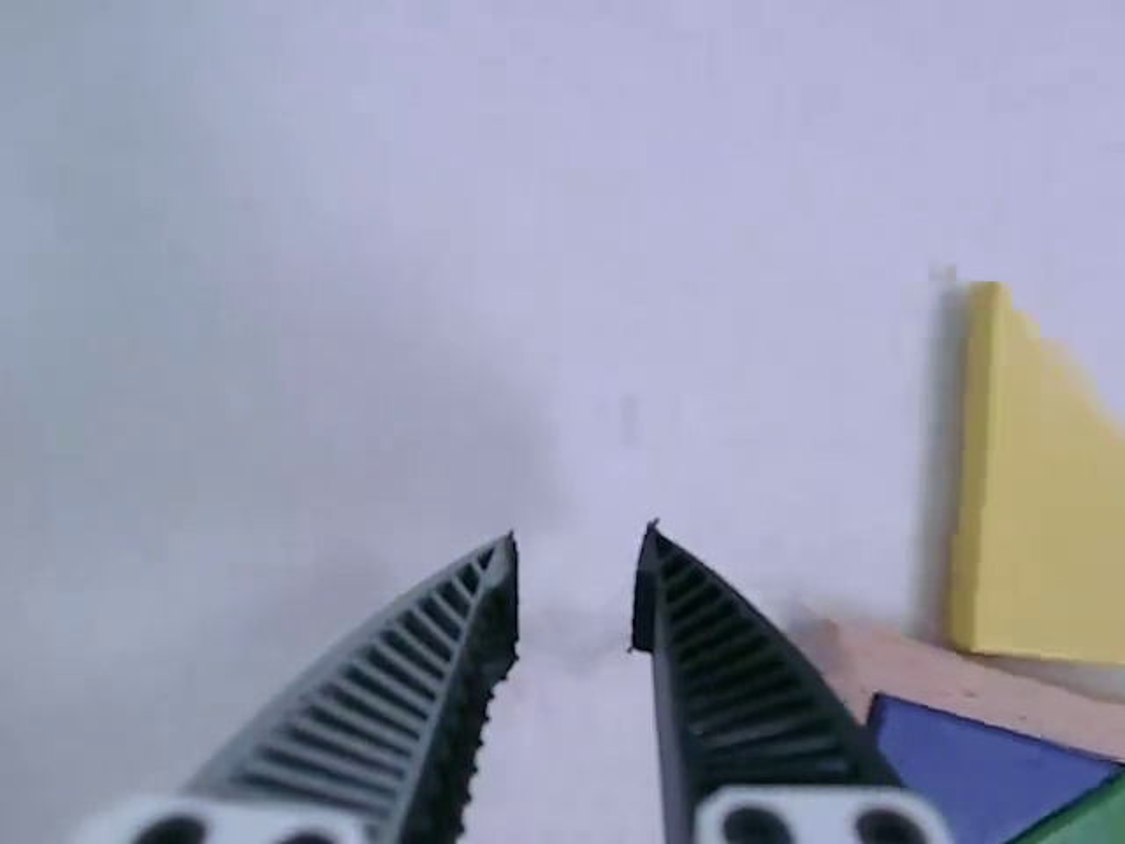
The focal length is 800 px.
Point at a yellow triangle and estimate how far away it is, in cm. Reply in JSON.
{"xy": [1029, 510], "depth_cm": 14.7}
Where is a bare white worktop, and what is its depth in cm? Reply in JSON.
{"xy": [319, 247], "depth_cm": 14.9}
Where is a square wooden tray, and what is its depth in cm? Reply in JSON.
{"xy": [888, 665], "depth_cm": 14.0}
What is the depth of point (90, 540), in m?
0.149
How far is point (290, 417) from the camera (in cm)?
14.9
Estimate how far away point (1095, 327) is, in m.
0.149
